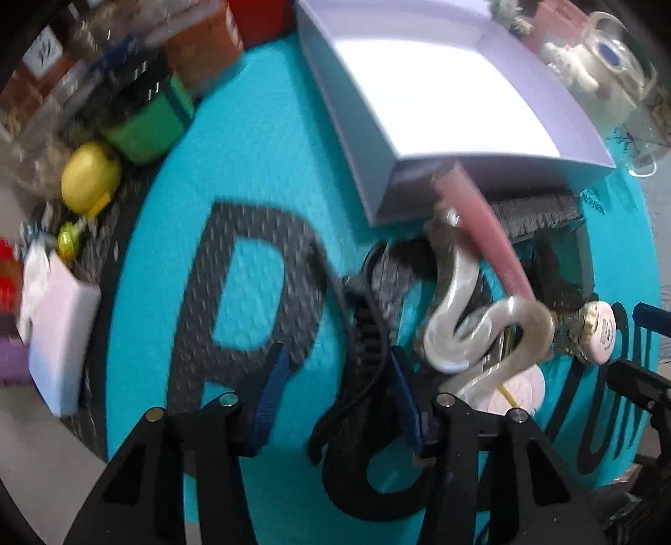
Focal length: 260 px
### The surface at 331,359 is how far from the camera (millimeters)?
The surface at 331,359 sits about 123 mm away.

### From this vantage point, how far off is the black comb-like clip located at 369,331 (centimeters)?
Roughly 12.6 cm from the viewpoint.

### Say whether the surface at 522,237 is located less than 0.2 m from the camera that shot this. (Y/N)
Y

